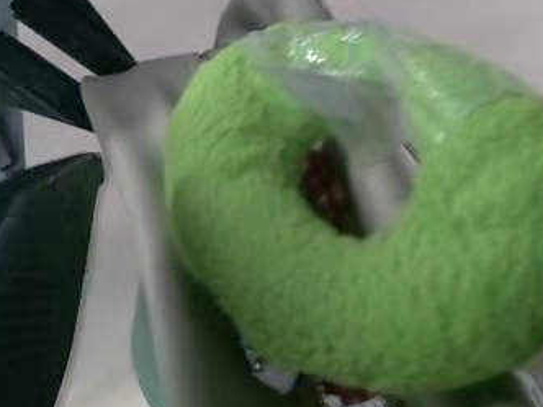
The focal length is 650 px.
What's the range from the camera to the spot at pixel x=144, y=116?

about 13.7 centimetres

Can you tell if the green plush keychain at x=378, y=221 is more than 4 centimetres away from the camera? Write 1 for yes and 0 for no.

1

Report the depth value at the spot at pixel x=484, y=87.

about 8.6 centimetres

I'd like the distance from the camera to the spot at pixel x=362, y=79.

about 9.5 centimetres

distance camera the spot at pixel x=478, y=125

about 8.3 centimetres

what depth is the spot at pixel x=38, y=223 at

about 7.6 centimetres

